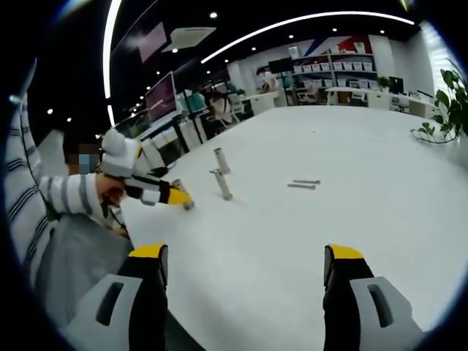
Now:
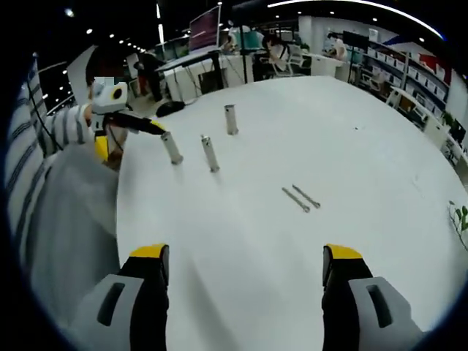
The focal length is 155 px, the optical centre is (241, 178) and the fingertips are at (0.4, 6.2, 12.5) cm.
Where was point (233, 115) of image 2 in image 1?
[223, 156]
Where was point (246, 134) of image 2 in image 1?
[237, 169]
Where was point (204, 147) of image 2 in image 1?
[217, 178]
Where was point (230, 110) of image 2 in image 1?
[220, 152]
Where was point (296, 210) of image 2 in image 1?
[305, 192]
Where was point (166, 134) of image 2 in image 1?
[178, 184]
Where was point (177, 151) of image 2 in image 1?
[189, 197]
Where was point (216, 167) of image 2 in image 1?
[230, 194]
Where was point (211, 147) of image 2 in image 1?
[223, 176]
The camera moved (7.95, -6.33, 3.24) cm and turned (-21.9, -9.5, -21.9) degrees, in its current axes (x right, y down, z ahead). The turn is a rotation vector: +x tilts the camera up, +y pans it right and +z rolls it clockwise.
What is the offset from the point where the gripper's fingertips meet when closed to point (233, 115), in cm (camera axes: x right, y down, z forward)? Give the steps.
Match in image 1: (223, 156)
Lens distortion: small
Without the rotation = (223, 156) rotated by (21.9, 9.5, 21.9) degrees = (271, 89)
Parallax in x = 271 - 233 = 38 px
Pixels from centre = 271 - 241 = 30 px
Depth = (focal length * move right - pixels from centre * move ahead) / parallax = (155 * 7.95 - 30 * 3.24) / 38 = (1232.25 - 97.2) / 38 = 1135.05 / 38 = 29.9 cm
Right of the camera: about -1.6 cm
Down from the camera: about -12.9 cm
Offset = (right, down, depth) - fingertips = (-1.6, -12.9, 29.9) - (0.4, 6.2, 12.5) = (-2.0, -19.1, 17.4) cm
If I closed now, would that point be between the fingertips? no
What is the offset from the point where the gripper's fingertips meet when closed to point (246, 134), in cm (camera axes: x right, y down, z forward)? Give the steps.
Match in image 1: (237, 169)
Lens distortion: small
Without the rotation = (237, 169) rotated by (21.9, 9.5, 21.9) degrees = (280, 110)
Parallax in x = 280 - 246 = 34 px
Pixels from centre = 280 - 241 = 39 px
Depth = (focal length * move right - pixels from centre * move ahead) / parallax = (155 * 7.95 - 39 * 3.24) / 34 = (1232.25 - 126.36) / 34 = 1105.89 / 34 = 32.5 cm
Right of the camera: about 1.0 cm
Down from the camera: about -9.6 cm
Offset = (right, down, depth) - fingertips = (1.0, -9.6, 32.5) - (0.4, 6.2, 12.5) = (0.6, -15.8, 20.0) cm
If I closed now, would that point be between the fingertips? no
